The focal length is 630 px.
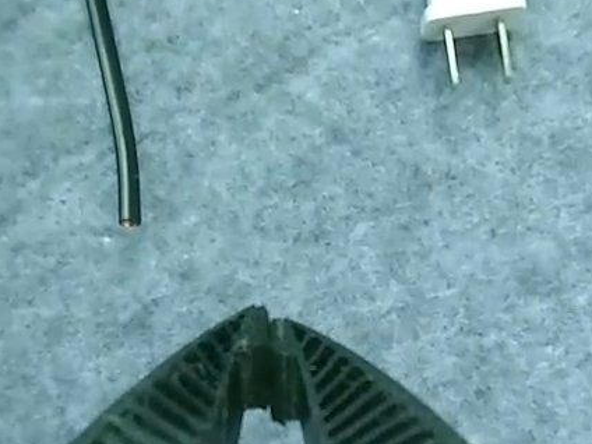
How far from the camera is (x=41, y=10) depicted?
176 mm

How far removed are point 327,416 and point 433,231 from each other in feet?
0.24

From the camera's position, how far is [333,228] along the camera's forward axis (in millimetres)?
161

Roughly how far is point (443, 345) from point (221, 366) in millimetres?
69

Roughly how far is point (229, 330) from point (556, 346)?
84mm

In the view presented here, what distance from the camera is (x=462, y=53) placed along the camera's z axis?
15.9 cm

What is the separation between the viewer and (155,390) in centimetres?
9.9

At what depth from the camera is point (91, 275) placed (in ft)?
0.56

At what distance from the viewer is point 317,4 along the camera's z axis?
165 millimetres

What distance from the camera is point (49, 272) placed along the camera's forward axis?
171 mm

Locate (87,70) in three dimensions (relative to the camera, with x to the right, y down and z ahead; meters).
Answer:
(-0.056, -0.041, 0.173)

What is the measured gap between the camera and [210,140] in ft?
0.55

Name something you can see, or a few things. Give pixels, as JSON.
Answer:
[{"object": "cut-ended black cable", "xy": [99, 38]}]

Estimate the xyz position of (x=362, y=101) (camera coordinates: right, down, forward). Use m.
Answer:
(0.017, -0.031, 0.162)

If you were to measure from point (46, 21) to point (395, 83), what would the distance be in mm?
97
